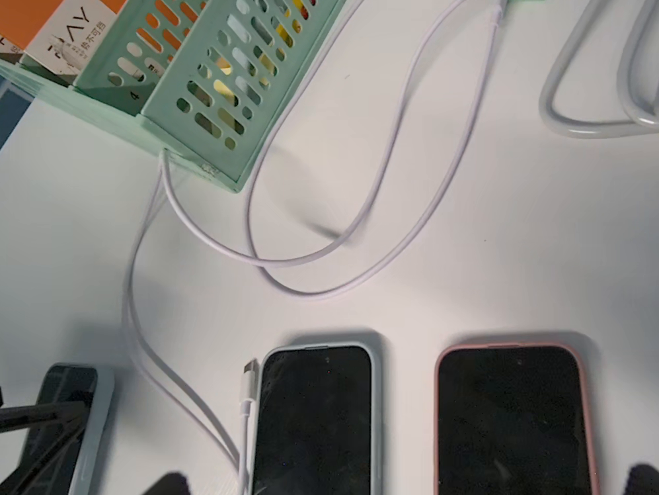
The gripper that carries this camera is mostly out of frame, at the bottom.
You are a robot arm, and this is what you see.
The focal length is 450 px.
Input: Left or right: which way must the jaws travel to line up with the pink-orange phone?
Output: right
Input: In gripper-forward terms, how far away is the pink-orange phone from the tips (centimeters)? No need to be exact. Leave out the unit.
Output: 8
